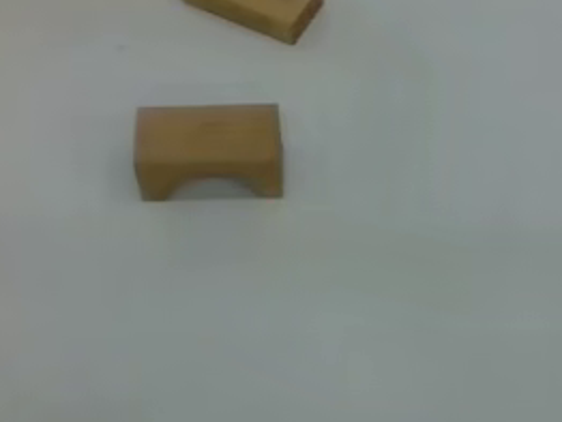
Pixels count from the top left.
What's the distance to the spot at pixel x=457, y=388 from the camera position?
20.0in
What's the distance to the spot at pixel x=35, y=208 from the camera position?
22.0in
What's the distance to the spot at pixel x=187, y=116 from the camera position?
21.9in
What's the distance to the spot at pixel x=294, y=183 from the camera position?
22.2in
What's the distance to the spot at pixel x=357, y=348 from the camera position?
20.4in
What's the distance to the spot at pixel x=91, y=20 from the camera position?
24.3in
